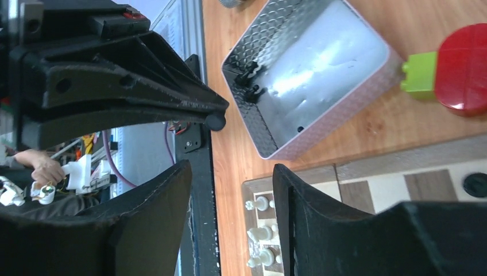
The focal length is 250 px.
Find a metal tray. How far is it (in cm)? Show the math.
Position in the image: (327, 60)
Edges: (239, 112), (363, 19)
Size in pixels = √((363 − 239)² + (112 − 19)²) = 155 px
Real size ≈ 18.1 cm
Distance from the camera = focal length × real size / size in pixels = 250 × 18.1 / 155 = 29.2 cm
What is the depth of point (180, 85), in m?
0.178
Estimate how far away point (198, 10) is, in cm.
53.1
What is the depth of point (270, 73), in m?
0.360
